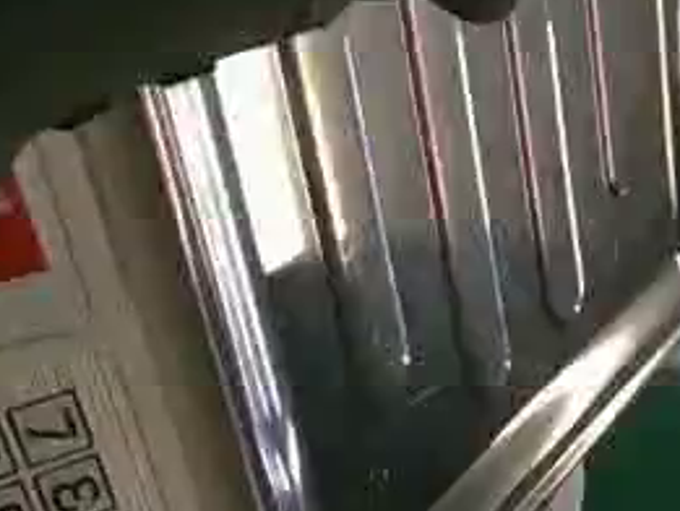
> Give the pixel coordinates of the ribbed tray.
(511,293)
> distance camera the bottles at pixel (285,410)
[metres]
not in the image
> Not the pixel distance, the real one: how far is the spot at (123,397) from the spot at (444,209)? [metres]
about 0.108 m
